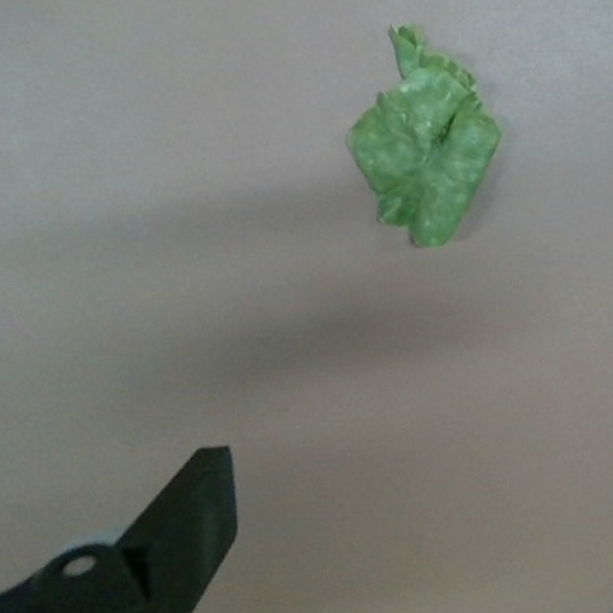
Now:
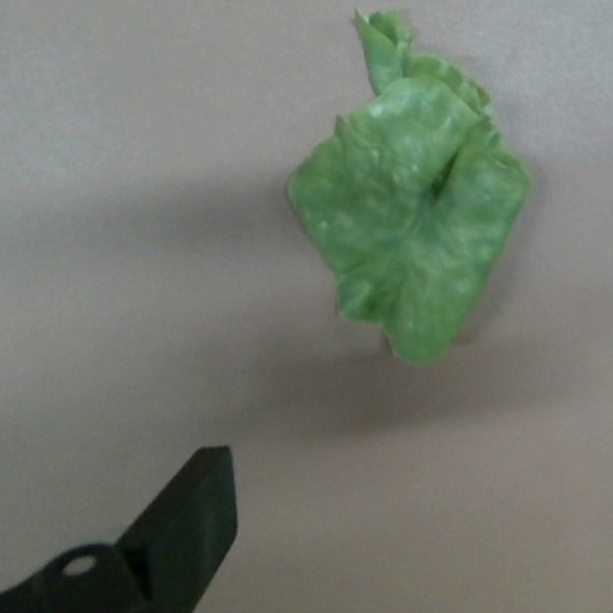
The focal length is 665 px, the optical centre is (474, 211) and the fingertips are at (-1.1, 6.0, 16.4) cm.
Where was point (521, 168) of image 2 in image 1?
[495, 124]
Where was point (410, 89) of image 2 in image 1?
[425, 75]
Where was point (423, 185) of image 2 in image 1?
[434, 135]
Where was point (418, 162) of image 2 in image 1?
[430, 120]
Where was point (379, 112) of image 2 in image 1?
[406, 89]
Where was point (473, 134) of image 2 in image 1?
[465, 103]
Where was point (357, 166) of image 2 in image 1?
[391, 124]
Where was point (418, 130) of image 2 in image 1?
[430, 101]
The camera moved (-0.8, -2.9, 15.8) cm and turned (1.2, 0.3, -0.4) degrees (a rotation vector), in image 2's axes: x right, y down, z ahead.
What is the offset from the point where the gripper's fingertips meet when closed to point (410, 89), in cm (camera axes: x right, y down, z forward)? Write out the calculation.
Match in image 1: (425, 75)
Lens distortion: small, but the parallax is too slight for a reliable depth
Estimated depth ≈ 25.5 cm
Right of the camera = (x − centre x) × depth / focal length = (410 − 474) × 25.5 / 665 = -2.5 cm
Down from the camera = (y − centre y) × depth / focal length = (89 − 211) × 25.5 / 665 = -4.7 cm
Offset = (right, down, depth) − fingertips = (-2.5, -4.7, 25.5) − (-1.1, 6.0, 16.4) = (-1.4, -10.7, 9.1) cm
If I closed now, would that point be between the fingertips? no
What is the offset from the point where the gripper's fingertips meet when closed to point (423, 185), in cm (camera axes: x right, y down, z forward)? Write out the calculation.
Match in image 1: (434, 135)
Lens distortion: small
Corrected for the turn = (434, 135) rotated by (-1.2, -0.3, 0.4) degrees = (431, 149)
Parallax in y = 149 − 185 = -36 px
Pixels from centre = 149 − 211 = -62 px
Depth = (focal length × move down − pixels from centre × move ahead) / parallax = (665 × (-2.9) − (-62) × 15.8) / (-36) = (-1928.5 − (-979.6)) / (-36) = -948.9 / (-36) = 26.4 cm
Right of the camera = (x − centre x) × depth / focal length = (423 − 474) × 26.4 / 665 = -2.0 cm
Down from the camera = (y − centre y) × depth / focal length = (185 − 211) × 26.4 / 665 = -1.0 cm
Offset = (right, down, depth) − fingertips = (-2.0, -1.0, 26.4) − (-1.1, 6.0, 16.4) = (-0.9, -7.0, 10.0) cm
If I closed now, would that point be between the fingertips? no
